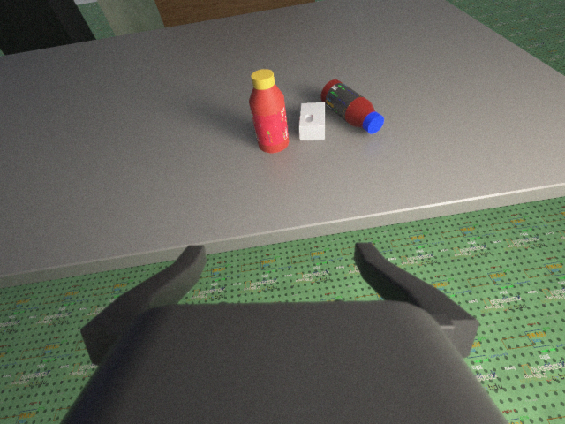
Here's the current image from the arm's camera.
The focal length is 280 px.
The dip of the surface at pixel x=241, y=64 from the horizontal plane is 0 deg.
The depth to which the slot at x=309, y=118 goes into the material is 5 millimeters.
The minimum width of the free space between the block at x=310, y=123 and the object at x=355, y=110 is 8 millimeters.
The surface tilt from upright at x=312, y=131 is 1 deg.
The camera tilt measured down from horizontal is 51 deg.
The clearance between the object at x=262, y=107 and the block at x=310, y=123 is 18 millimeters.
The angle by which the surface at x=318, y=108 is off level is 0 deg.
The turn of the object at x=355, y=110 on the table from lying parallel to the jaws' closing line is 63 deg.
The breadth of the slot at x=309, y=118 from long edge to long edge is 12 millimeters.
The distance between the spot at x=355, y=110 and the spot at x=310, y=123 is 71 millimeters.
